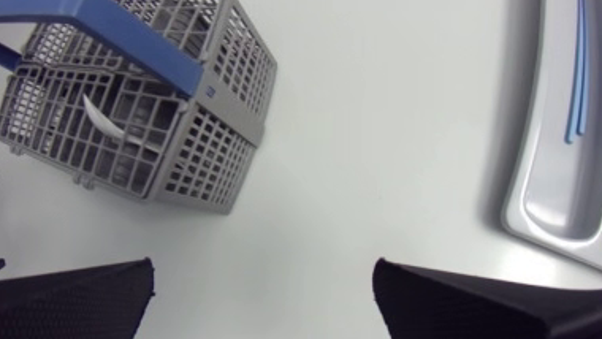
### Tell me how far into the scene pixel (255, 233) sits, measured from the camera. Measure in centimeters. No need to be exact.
29

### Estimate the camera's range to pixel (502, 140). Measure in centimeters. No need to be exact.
26

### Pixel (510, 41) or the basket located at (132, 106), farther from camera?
pixel (510, 41)

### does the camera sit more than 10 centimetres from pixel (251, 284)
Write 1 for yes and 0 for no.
1

